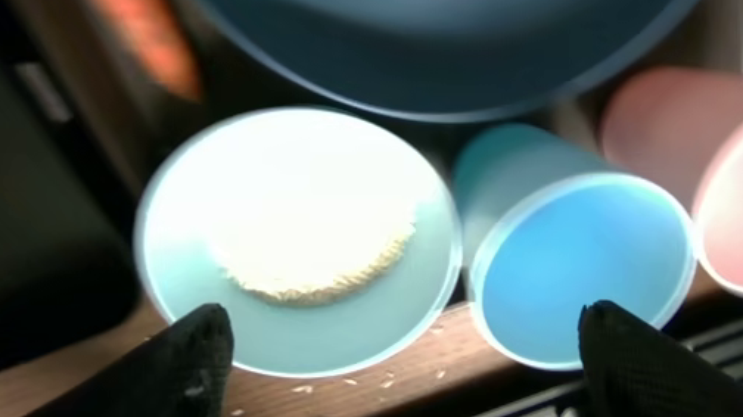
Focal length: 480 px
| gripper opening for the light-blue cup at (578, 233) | 0.083 m |
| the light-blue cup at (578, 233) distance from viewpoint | 0.198 m |
